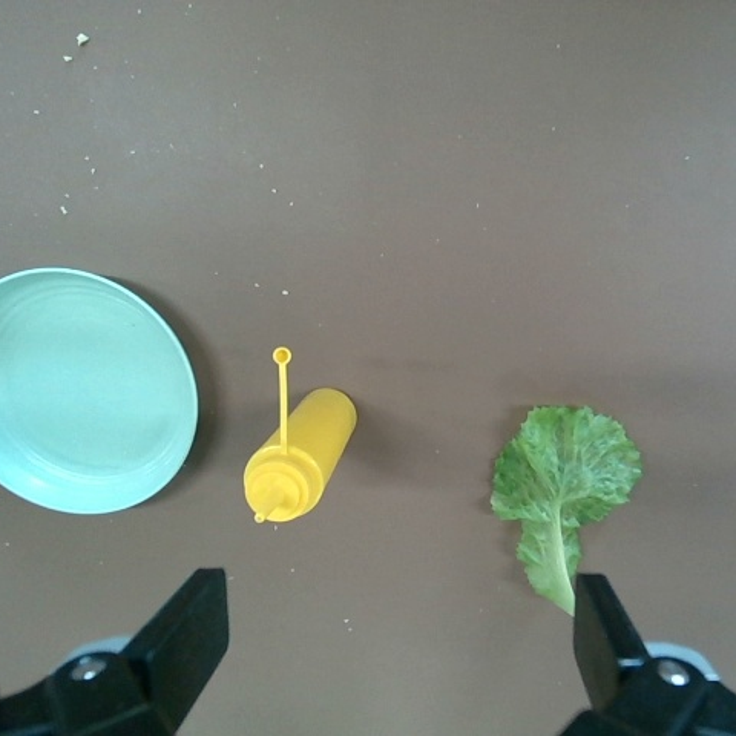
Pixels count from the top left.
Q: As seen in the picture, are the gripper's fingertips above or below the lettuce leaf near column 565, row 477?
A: below
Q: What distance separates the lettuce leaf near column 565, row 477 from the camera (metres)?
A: 0.476 m
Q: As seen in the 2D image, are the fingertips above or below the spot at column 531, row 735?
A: above
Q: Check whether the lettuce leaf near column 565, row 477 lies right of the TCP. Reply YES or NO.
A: YES
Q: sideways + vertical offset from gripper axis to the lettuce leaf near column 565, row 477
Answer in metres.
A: right 0.109 m, down 0.062 m
